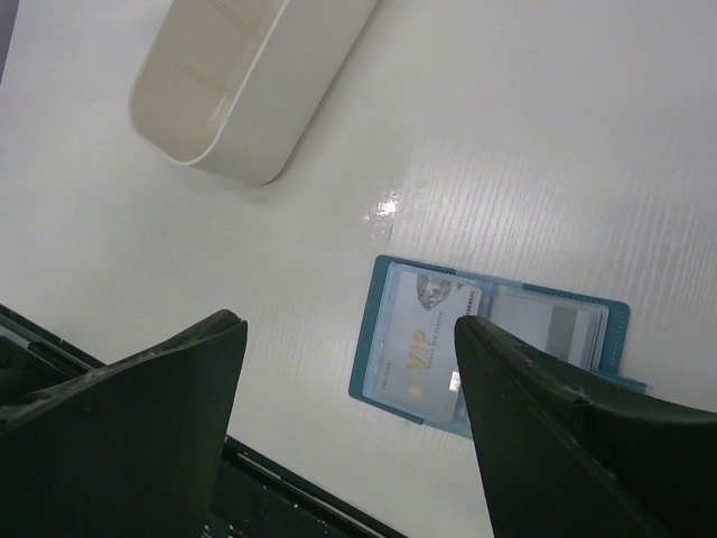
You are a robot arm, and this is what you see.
Estimate the distance from the camera to pixel 596,21. [meters] roughly 0.264 metres
Estimate the distance from the camera to pixel 30,381. [meters] roughly 0.448 metres
Estimate the distance from the camera to pixel 83,47. [meters] roughly 0.493 metres
